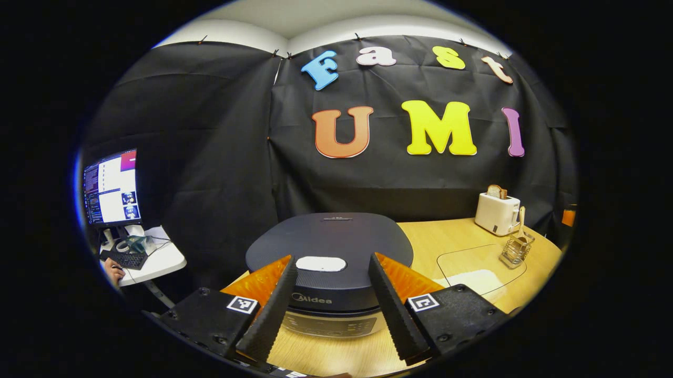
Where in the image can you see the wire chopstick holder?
[516, 251]

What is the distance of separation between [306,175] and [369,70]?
755 millimetres

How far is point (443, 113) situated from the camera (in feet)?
1.834

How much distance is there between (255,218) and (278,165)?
361 mm

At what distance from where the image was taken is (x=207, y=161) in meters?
0.623

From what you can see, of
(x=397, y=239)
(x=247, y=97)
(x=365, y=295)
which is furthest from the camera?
(x=247, y=97)

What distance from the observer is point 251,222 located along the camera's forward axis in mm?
820

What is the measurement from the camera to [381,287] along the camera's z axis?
9.9 centimetres

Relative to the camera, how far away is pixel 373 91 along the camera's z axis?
691 millimetres

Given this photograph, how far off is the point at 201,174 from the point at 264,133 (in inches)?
17.46

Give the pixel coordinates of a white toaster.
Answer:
(496,212)

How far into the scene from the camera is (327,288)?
120mm

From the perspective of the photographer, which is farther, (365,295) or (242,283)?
(365,295)

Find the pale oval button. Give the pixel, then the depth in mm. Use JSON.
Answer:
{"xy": [321, 263], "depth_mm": 156}

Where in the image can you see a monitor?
(111, 187)

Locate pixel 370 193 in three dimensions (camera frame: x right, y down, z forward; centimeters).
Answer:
(16.1, 1.2, 75.2)

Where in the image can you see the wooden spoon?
(521,223)

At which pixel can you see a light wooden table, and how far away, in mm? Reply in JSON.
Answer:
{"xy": [447, 236], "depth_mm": 509}

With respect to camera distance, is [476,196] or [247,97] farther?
[247,97]

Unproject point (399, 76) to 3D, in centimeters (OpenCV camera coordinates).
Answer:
(32.7, -65.7, 60.5)

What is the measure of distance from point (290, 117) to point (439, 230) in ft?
3.241

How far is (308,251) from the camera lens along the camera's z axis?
18.1cm

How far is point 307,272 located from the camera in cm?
14.3
